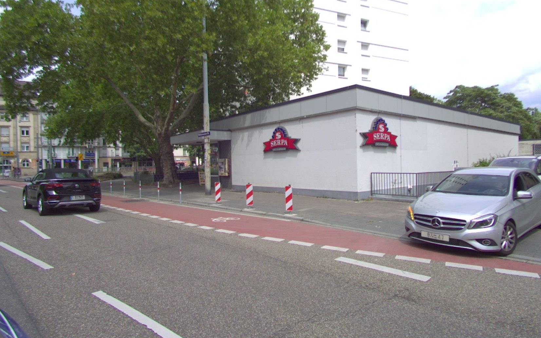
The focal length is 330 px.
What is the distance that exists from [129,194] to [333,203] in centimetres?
1204

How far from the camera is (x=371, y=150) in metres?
13.4

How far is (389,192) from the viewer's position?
1267cm

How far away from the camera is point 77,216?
9205 mm

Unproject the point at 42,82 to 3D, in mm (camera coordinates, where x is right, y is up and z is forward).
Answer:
(-14821, 5457, 20965)

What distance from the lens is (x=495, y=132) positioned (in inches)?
916

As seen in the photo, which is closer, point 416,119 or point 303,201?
point 303,201

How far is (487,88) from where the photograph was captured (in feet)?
202

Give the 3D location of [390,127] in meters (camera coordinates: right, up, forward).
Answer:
(5.25, 1.78, 14.31)

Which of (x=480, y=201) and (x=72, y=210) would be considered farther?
(x=72, y=210)

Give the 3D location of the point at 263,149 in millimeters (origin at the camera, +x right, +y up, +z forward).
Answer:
(-379, 1014, 17360)

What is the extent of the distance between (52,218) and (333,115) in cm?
1045

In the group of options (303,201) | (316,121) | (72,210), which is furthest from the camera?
(316,121)

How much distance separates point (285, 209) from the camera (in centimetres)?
1077

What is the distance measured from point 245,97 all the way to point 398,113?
41.8 ft

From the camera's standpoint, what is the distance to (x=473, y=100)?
68.7 meters

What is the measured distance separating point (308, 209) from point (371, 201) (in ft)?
9.29

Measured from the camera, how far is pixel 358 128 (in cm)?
1283

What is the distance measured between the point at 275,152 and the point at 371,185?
17.3 feet

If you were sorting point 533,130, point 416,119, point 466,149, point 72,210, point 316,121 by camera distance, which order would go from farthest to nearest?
point 533,130
point 466,149
point 416,119
point 316,121
point 72,210

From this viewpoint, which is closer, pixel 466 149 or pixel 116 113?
pixel 466 149

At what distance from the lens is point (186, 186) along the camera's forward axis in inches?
874

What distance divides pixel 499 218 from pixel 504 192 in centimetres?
75
